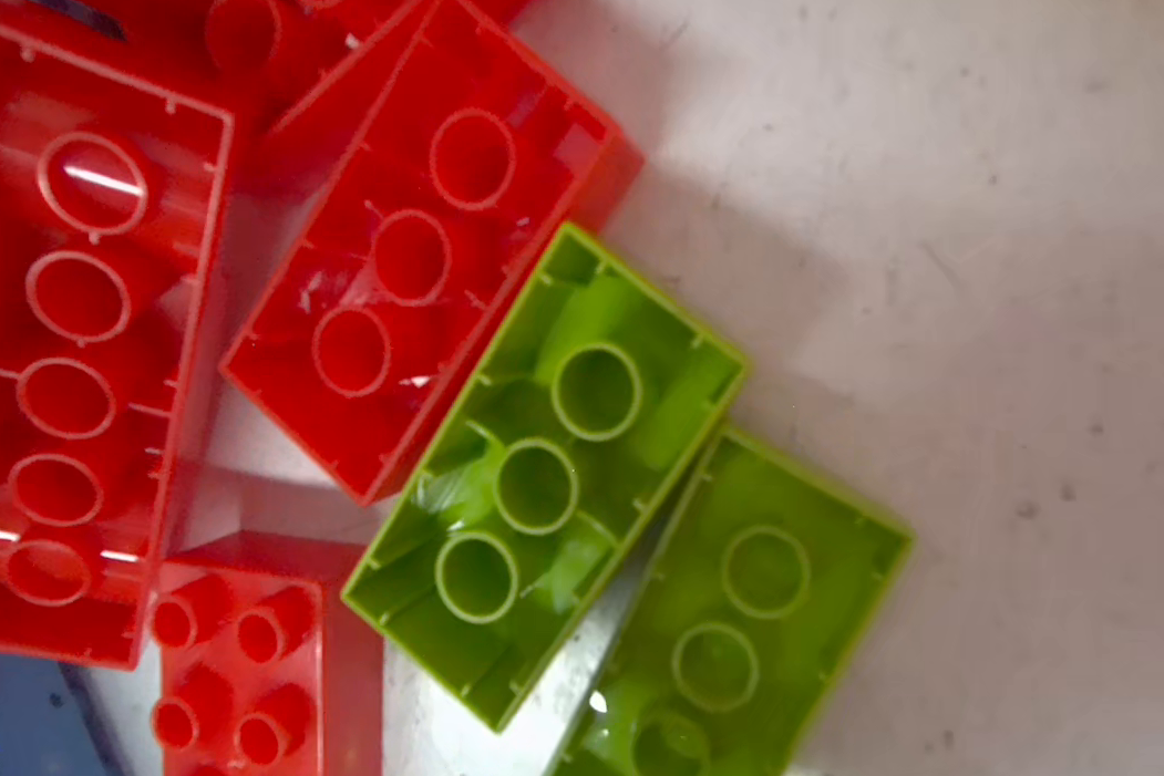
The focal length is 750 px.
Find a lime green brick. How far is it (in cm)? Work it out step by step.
Pixel: (776, 562)
Endpoints: (630, 614), (813, 718)
Size in the image = √((813 - 630)² + (718 - 614)²) = 210 px
Actual size ≈ 3.2 cm
Distance = focal length · actual size / size in the image = 750 · 3.2 / 210 = 11.4 cm
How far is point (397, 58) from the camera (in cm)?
11.4
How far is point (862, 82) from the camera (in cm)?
11.7
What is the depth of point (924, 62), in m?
0.12
